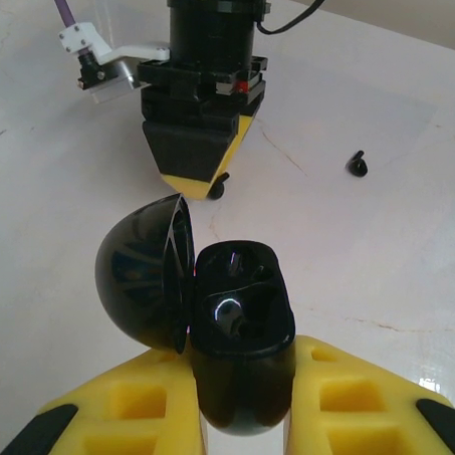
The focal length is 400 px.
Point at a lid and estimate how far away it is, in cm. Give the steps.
Pixel: (145, 261)
Edges: (137, 340), (151, 204)
Size in pixels = √((151 - 137)² + (340 - 204)²) = 137 px
True size ≈ 2.9 cm
Depth = focal length × true size / size in pixels = 400 × 2.9 / 137 = 8.5 cm
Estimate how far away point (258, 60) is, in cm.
29.7
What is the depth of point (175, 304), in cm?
7.8
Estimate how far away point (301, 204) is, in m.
0.33
